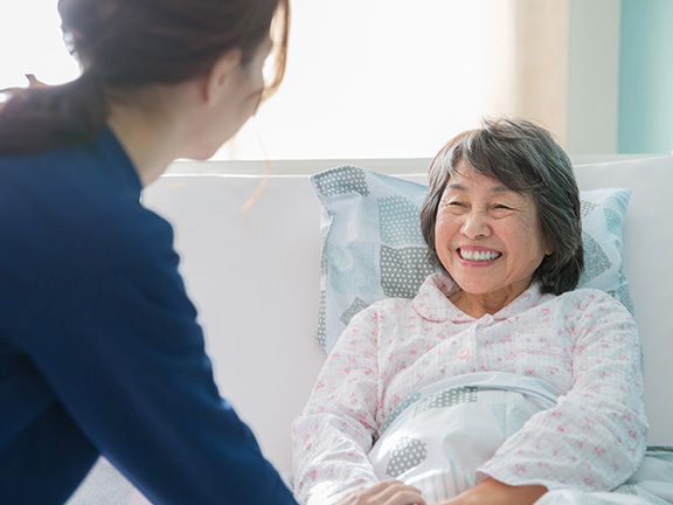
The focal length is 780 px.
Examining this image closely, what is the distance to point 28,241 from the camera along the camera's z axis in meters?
0.56

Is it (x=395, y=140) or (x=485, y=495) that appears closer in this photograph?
(x=485, y=495)

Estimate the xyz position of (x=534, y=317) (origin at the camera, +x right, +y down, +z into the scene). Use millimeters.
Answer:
(309, 101, 1226)

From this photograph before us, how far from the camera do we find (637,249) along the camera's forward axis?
1.47 metres

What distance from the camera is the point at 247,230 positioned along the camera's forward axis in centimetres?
154

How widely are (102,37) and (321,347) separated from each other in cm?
90

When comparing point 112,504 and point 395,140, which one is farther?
point 395,140

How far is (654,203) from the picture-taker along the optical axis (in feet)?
4.96

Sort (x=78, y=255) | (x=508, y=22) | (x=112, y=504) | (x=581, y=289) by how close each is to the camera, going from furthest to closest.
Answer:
(x=508, y=22), (x=581, y=289), (x=112, y=504), (x=78, y=255)

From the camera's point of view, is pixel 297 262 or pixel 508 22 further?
pixel 508 22

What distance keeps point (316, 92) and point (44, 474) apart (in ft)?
7.07

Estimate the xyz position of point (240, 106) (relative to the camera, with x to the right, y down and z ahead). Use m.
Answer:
(-0.09, -0.13, 0.70)

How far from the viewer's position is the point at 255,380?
55.3 inches

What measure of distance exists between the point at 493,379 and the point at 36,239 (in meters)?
0.74

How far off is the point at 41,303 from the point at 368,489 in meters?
0.43

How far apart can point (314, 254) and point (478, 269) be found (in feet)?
1.30

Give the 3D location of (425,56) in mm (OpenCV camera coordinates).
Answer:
(305, -669, 2671)

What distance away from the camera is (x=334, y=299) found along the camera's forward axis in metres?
1.43

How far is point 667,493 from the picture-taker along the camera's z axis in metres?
1.00

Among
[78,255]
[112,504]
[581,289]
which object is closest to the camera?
[78,255]

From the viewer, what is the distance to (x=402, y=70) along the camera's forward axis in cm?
268

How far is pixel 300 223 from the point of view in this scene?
1.56 m

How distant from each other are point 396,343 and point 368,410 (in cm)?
12
